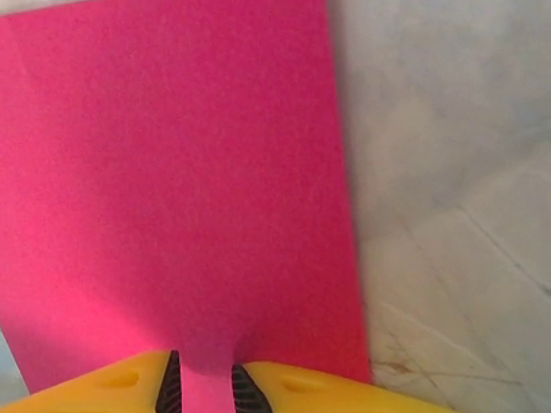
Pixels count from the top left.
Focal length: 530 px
**Tell me the distance from the camera to point [368, 144]. (Unit: centimeters)**
The camera sees point [368, 144] at a depth of 6.2 centimetres.

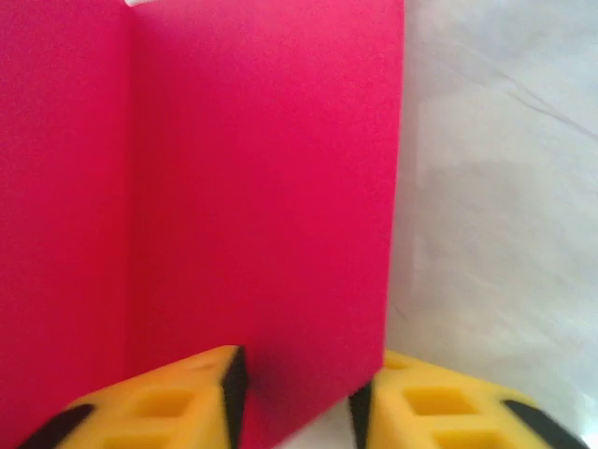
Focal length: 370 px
**Tell me the distance from the camera to point [195, 253]. (Unit: centimeters)**
The camera sees point [195, 253] at a depth of 10.6 centimetres.

